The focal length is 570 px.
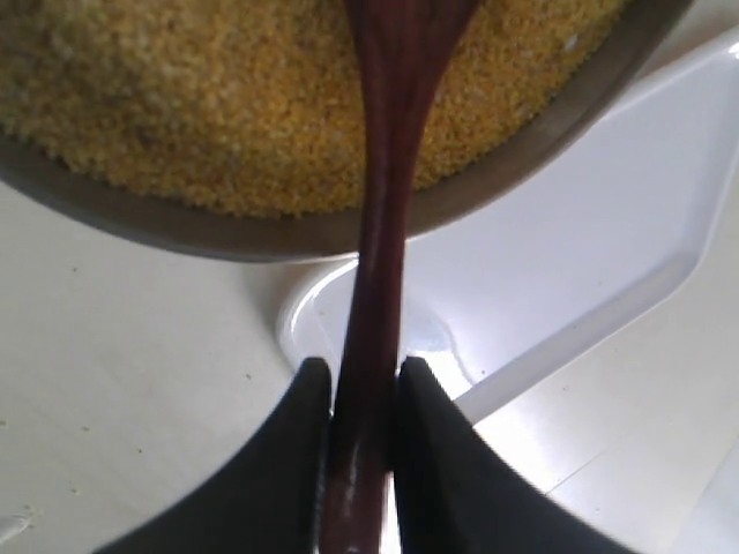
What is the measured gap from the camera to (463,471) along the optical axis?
77 mm

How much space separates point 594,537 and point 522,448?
426 millimetres

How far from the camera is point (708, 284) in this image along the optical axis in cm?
44.2

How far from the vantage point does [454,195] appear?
0.415ft

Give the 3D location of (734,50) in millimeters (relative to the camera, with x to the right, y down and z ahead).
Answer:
(168, -92, 261)

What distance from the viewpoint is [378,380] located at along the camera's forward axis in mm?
104

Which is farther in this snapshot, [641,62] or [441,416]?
[641,62]

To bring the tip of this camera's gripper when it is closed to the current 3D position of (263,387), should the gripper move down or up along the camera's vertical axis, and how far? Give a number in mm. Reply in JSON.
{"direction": "down", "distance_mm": 26}

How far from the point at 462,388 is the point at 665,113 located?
0.601 ft

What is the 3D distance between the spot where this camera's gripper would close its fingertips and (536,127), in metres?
0.073

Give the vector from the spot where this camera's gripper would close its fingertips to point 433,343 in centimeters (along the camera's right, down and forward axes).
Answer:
(3.5, 1.5, 17.3)

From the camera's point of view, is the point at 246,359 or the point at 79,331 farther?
the point at 246,359

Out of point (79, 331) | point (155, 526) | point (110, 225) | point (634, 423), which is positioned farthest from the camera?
point (634, 423)

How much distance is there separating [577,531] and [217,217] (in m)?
0.078

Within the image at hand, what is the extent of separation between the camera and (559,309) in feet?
1.125

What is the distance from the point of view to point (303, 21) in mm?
100

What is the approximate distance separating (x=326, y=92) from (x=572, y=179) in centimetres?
19.2

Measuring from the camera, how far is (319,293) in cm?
22.7

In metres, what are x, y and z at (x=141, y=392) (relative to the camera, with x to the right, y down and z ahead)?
(-0.084, 0.052, 0.212)

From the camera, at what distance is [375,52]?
10.2 cm

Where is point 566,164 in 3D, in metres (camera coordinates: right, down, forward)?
(0.090, -0.040, 0.257)

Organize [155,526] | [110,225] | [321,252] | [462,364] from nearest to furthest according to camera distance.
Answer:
[155,526]
[110,225]
[321,252]
[462,364]

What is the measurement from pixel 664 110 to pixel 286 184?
0.226 meters

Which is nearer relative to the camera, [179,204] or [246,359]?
[179,204]

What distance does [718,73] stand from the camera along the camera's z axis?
0.889 feet

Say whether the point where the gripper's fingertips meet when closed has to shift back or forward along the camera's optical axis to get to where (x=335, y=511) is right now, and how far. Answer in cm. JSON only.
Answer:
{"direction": "back", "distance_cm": 1.9}
